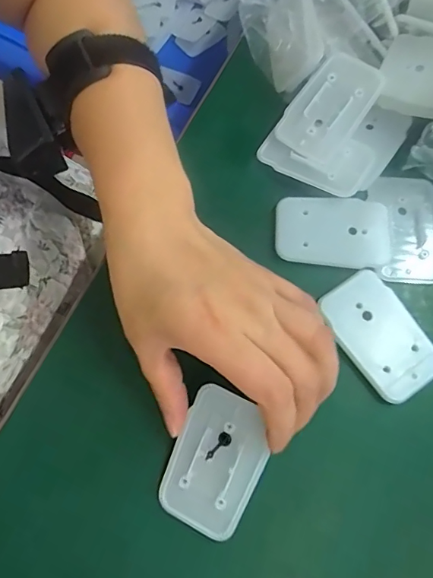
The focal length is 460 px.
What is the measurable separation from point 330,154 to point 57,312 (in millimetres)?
228

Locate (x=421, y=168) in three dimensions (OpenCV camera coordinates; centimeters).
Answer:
(12.7, -7.5, 28.4)

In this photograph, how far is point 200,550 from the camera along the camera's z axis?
29.7 cm

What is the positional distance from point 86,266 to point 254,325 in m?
0.207

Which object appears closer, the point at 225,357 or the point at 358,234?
the point at 225,357

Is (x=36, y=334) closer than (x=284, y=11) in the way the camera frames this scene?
No

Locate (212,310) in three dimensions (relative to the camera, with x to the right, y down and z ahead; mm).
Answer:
(-2, 9, 218)

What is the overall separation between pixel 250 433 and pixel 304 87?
21.4cm

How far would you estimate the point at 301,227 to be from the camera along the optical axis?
287mm

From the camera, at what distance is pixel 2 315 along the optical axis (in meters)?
0.308

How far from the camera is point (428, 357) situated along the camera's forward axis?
0.886 feet

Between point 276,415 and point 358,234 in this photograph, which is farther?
point 358,234

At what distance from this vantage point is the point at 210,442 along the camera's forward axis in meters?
0.256

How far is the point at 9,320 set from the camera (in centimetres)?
31.2

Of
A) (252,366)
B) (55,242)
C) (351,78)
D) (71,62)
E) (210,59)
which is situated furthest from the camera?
(210,59)

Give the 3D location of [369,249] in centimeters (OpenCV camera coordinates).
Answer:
(9.3, -2.5, 28.5)

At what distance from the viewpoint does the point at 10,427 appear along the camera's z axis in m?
0.355

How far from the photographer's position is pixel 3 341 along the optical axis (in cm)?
31.1

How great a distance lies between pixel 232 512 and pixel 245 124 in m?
0.230

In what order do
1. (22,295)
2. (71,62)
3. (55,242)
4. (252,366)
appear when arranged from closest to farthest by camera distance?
1. (252,366)
2. (71,62)
3. (22,295)
4. (55,242)

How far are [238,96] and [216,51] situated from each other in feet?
1.131

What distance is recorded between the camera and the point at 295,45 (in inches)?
11.26

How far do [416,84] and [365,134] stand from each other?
0.137 feet
